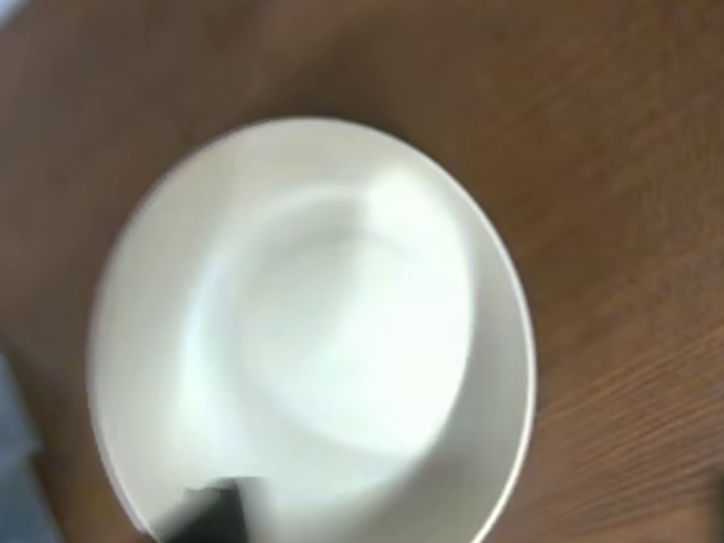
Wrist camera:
Q: i need the depth for the spot at (297, 539)
Answer in centimeters.
A: 32.2
Q: Work out how far the spot at (453, 78) is from the camera's viewpoint. Answer in centimeters.
A: 31.4
Q: Give the 3D distance separating the spot at (586, 370) and the spot at (319, 255). Answer in centimeters.
A: 13.5
Q: Give the depth of the spot at (720, 362) relative to the camera. Answer in centimeters.
A: 25.7
Q: Determine the distance from the spot at (180, 90) to the spot at (297, 539). Answer in centimeters.
A: 23.5
Q: distance camera the spot at (646, 30)
Answer in centimeters.
A: 27.6
Q: What is the true 3D distance from the spot at (646, 30) to the spot at (720, 362)? Answer in centimeters.
A: 14.1
Q: Next: the spot at (586, 370) or the spot at (180, 90), which is closer to the camera?
A: spot at (586, 370)
